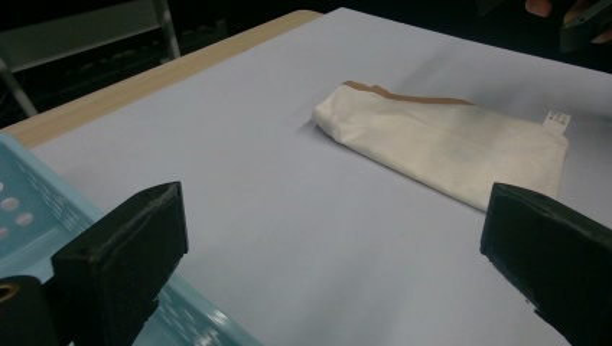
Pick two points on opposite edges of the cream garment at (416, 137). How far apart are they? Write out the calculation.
Physical span ≈ 23.4 cm
Edge pixels: (316, 107), (559, 182)
Span in the image = √((559 - 316)² + (182 - 107)²) = 254 px
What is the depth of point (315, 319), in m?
0.200
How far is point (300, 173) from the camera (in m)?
0.293
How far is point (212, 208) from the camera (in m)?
0.261
